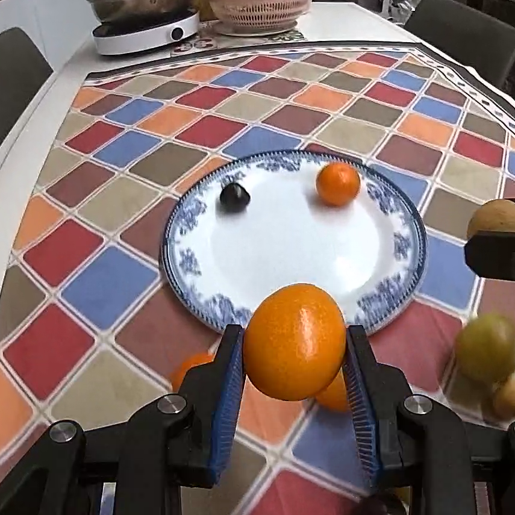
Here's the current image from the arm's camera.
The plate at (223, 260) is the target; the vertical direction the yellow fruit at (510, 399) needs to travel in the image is up.
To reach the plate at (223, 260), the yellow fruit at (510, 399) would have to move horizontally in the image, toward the left.
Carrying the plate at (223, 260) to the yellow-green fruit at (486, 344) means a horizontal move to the right in the frame.
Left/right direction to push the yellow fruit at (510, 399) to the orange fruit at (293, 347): left.
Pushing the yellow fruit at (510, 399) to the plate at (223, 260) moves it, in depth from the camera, farther
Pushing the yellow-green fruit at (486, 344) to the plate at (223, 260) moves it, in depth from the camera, farther
